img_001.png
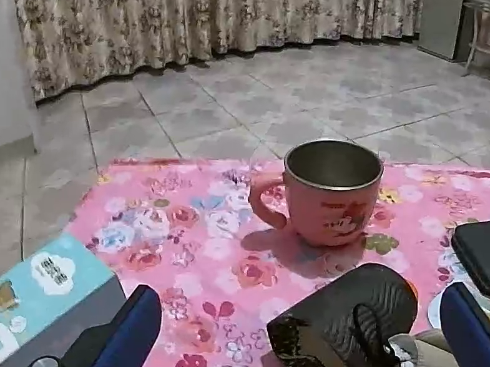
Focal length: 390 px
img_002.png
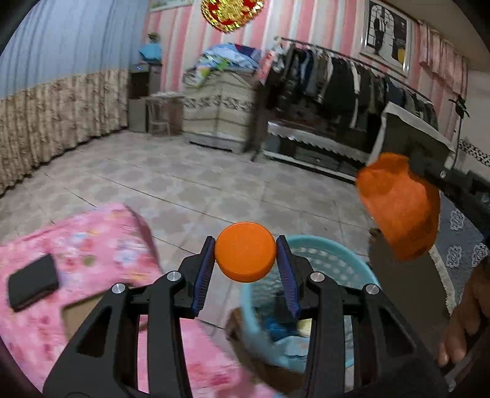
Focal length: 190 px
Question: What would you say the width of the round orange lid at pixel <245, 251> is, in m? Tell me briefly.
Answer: 0.038 metres or so.

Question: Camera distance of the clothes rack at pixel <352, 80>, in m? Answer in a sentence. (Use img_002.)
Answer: The clothes rack at pixel <352, 80> sits about 1.291 metres away.

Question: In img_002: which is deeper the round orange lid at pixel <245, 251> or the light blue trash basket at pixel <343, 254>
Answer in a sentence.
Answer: I think the light blue trash basket.

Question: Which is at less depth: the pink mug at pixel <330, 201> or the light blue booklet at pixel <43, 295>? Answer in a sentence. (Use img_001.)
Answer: The nearer one is the light blue booklet.

